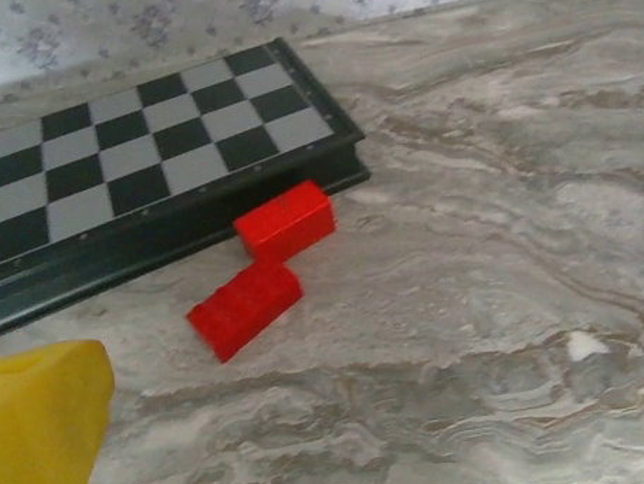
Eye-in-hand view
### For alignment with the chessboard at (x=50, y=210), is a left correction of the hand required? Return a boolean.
True

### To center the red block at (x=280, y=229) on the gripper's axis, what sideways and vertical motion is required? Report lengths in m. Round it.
Left 0.07 m and down 0.12 m

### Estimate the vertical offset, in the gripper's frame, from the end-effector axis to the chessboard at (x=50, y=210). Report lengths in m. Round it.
Down 0.12 m

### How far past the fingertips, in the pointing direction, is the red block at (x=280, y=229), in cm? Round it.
23 cm

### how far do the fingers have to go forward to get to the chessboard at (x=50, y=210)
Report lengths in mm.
252 mm

